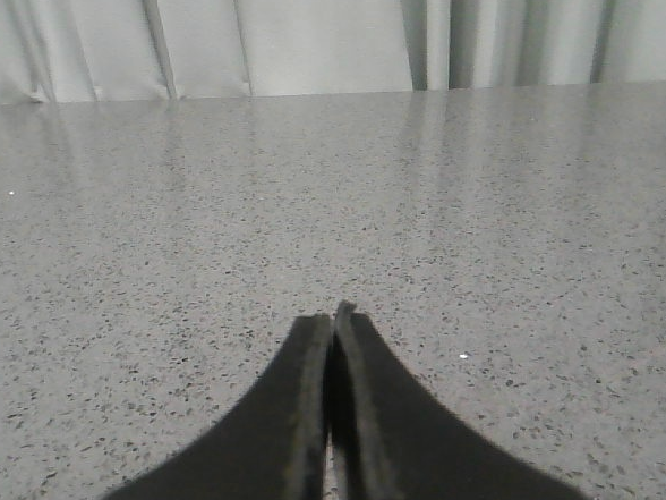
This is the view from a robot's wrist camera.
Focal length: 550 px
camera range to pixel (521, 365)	23cm
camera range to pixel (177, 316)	26cm
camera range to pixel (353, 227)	34cm
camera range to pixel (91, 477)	19cm
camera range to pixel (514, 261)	30cm
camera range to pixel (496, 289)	28cm
